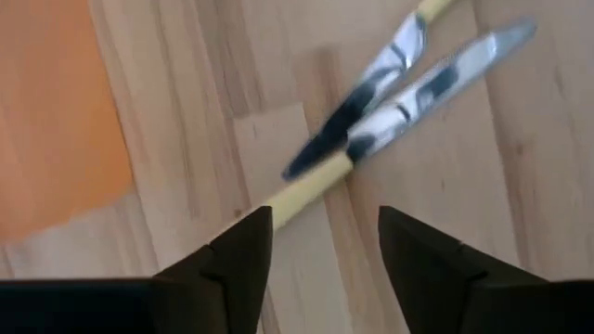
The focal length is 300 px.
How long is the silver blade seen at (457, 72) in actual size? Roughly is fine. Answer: 4 inches.
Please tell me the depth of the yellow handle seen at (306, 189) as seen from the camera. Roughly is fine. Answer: Close to 7 inches.
